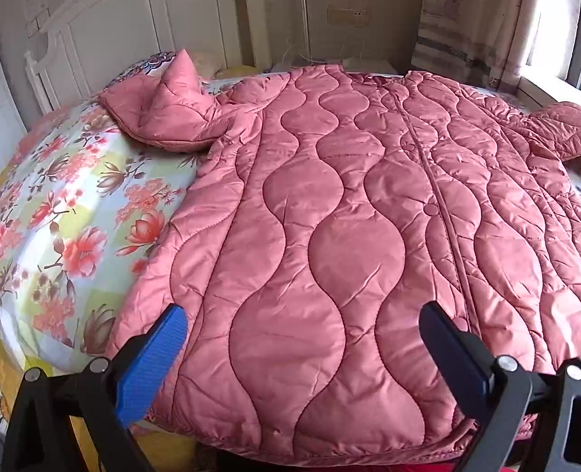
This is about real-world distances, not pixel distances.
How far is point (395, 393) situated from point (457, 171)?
226 mm

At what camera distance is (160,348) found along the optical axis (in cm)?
8.6

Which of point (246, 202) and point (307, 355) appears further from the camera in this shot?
point (246, 202)

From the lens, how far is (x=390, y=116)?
33.5 centimetres

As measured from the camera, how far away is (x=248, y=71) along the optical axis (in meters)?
1.064

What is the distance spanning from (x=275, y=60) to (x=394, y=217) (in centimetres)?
122.0

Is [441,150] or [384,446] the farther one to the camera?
[441,150]

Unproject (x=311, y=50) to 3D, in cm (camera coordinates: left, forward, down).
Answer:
(-8.6, 107.3, -83.9)

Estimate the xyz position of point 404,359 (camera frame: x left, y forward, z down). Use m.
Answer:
(-0.068, 0.149, 0.075)

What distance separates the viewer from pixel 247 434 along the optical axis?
14.5cm

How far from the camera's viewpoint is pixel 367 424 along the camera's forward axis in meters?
0.134

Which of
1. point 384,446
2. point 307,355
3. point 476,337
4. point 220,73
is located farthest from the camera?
point 220,73

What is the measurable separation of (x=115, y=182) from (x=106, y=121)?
0.188 metres

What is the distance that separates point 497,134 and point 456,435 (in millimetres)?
387

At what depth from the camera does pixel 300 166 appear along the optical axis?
28.8 centimetres

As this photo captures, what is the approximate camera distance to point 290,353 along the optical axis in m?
0.172

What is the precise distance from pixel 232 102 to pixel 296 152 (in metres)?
0.208

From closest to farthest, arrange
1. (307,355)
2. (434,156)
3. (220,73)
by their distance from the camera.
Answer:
(307,355)
(434,156)
(220,73)

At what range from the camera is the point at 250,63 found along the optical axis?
112.2 cm

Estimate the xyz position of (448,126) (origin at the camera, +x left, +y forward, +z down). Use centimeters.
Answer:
(-21.3, 31.8, -14.8)

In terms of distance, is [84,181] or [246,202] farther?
[84,181]

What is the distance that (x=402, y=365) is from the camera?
0.147 m

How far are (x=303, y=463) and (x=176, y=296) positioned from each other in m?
0.155
